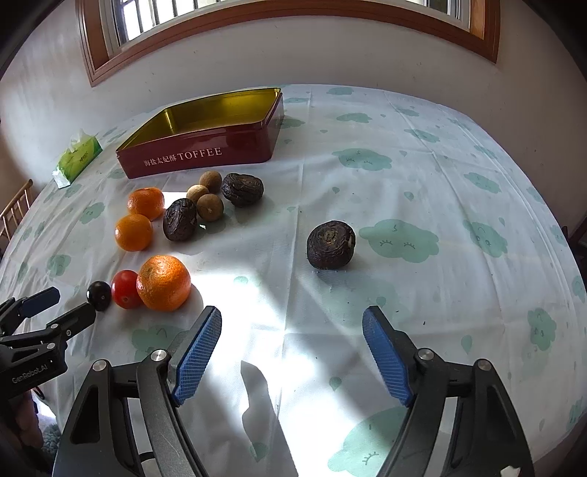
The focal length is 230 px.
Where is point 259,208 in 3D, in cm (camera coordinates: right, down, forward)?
(-3.1, -3.7, 20.3)

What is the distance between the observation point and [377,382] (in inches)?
4.43

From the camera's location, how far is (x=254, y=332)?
0.137m

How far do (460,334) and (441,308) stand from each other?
0.087 feet

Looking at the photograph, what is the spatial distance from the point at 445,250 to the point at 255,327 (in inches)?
6.58

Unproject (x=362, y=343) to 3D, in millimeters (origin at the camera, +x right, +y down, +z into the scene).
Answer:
(44, 59, 129)

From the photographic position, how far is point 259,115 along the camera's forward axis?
347 millimetres

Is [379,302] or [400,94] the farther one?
[400,94]

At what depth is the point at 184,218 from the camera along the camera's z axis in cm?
17.0

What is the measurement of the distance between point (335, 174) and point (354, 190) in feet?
0.108

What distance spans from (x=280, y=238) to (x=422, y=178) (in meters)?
0.183

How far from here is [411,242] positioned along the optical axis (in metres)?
0.172

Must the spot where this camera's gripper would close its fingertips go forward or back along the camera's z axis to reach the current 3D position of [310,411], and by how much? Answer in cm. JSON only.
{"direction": "back", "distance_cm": 2.3}

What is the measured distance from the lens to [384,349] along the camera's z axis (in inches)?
3.23

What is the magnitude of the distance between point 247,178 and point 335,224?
0.097m

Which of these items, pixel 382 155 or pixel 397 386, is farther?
pixel 382 155

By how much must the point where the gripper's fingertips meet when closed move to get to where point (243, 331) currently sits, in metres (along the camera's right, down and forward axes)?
(-0.033, 0.017, 0.008)

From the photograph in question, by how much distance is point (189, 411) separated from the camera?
10.4 centimetres

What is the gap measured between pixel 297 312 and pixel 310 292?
17 millimetres

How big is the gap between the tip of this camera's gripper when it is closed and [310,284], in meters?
0.031

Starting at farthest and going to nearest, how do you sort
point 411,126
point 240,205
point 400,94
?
point 400,94 > point 411,126 > point 240,205

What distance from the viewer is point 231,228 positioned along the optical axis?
19.1 centimetres

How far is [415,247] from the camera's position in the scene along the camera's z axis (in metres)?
0.168

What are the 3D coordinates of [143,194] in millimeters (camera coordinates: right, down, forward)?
(-149, -54, 184)

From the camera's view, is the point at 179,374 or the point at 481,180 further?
the point at 481,180

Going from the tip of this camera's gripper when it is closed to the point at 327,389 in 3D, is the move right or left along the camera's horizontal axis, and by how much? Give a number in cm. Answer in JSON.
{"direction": "right", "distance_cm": 1.9}

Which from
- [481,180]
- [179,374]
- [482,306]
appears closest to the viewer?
[179,374]
